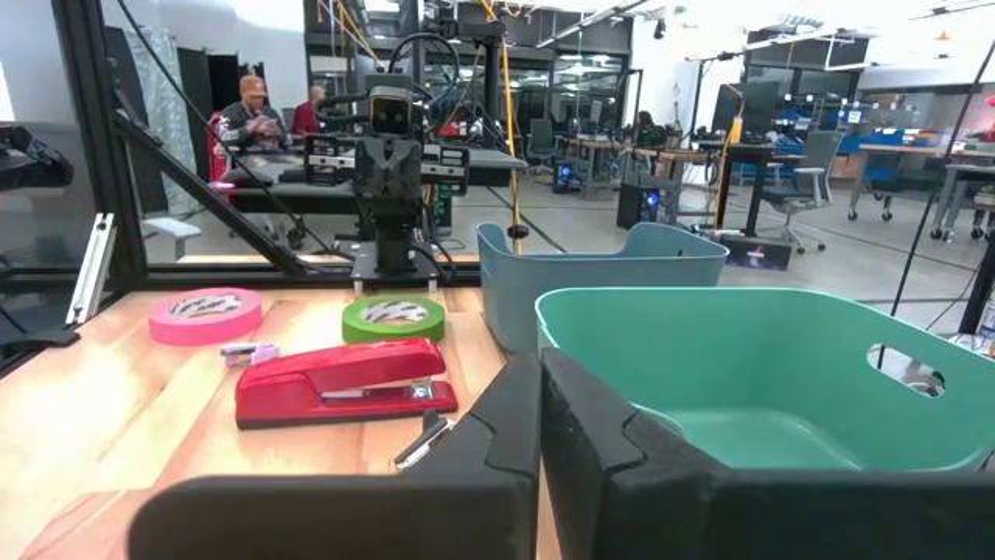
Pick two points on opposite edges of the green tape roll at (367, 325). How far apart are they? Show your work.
Real span ≈ 11.4 cm
Opposite edges: (342, 320), (443, 318)
Span in the image = sqrt((443 - 342)^2 + (320 - 318)^2) = 101 px
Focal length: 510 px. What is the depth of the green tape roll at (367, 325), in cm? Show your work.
Depth = focal length * real span / span in the image = 510 * 11.4 / 101 = 57.6 cm
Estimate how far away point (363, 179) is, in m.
0.552
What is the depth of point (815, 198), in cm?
484.2
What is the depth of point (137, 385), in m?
0.461
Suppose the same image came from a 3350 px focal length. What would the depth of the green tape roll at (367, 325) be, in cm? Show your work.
Depth = focal length * real span / span in the image = 3350 * 11.4 / 101 = 378.1 cm
